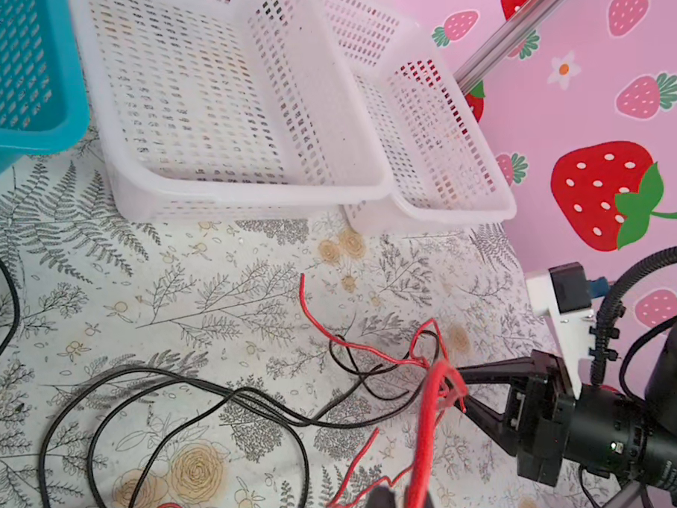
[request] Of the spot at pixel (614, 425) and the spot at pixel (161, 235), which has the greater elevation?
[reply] spot at pixel (614, 425)
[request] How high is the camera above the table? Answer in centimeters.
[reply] 38
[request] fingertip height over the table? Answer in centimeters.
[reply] 30
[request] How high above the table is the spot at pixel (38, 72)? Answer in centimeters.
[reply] 8
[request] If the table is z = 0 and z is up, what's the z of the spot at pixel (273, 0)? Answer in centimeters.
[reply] 6
